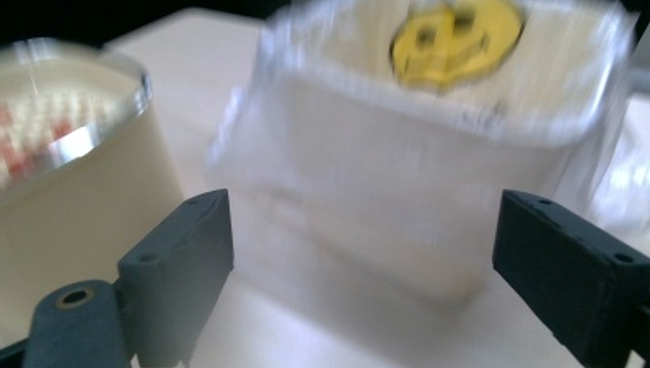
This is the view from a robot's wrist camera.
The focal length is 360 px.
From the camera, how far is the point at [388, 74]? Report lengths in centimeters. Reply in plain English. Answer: The camera's distance to the point at [388, 74] comes out to 29.9 cm.
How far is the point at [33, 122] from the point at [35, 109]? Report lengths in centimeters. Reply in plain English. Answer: The distance of the point at [33, 122] from the point at [35, 109] is about 1.3 cm.
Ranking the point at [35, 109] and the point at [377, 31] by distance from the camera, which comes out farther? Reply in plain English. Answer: Between the point at [35, 109] and the point at [377, 31], the object deeper in the scene is the point at [377, 31].
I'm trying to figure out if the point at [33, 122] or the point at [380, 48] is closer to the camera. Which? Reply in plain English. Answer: Weighing the point at [33, 122] against the point at [380, 48] for camera distance, the nearer is the point at [33, 122].
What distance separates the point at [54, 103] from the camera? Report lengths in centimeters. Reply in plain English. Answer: The distance from the camera to the point at [54, 103] is 23.8 cm.
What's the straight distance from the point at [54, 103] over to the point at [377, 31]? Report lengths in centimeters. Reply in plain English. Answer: The actual distance between the point at [54, 103] and the point at [377, 31] is close to 23.5 cm.
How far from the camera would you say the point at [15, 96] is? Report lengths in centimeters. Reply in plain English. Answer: The image puts the point at [15, 96] at a depth of 23.8 cm.
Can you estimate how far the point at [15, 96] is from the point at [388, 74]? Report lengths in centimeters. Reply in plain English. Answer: The distance of the point at [388, 74] from the point at [15, 96] is about 26.8 cm.
